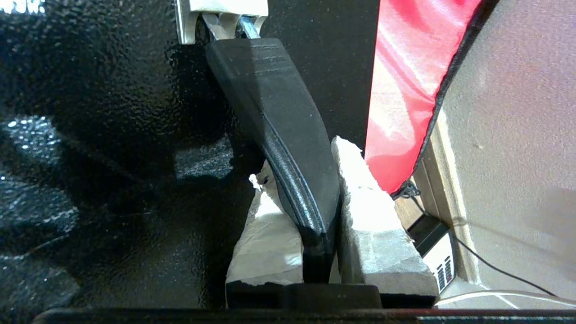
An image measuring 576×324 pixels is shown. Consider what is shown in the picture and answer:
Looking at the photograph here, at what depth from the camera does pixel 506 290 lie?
52.2 centimetres

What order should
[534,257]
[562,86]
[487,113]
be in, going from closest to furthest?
[562,86]
[487,113]
[534,257]

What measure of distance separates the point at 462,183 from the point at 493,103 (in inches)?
6.22

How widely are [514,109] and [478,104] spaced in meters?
0.03

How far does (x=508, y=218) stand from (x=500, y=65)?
0.23 metres

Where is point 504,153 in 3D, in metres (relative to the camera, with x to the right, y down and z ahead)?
(0.244, -0.011, 0.327)

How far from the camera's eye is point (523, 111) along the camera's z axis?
278mm

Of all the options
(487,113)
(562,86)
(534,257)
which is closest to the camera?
(562,86)

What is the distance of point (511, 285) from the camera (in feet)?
1.66

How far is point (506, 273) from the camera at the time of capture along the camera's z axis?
45.6 centimetres

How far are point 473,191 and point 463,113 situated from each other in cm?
14.0

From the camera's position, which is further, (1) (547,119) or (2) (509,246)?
(2) (509,246)

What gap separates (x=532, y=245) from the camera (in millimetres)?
396

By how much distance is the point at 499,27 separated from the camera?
9.61 inches

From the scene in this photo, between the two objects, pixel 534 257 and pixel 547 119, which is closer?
pixel 547 119

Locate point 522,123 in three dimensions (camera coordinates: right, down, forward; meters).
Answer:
(0.232, -0.040, 0.287)

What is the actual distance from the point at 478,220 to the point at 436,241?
0.316ft

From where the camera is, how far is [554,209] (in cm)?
32.6

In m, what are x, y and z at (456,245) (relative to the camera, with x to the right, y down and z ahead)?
(0.322, 0.159, 0.556)

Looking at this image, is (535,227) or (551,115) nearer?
(551,115)

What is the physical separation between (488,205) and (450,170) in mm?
70

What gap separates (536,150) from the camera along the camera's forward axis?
11.57 inches

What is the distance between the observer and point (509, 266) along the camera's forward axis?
18.68 inches
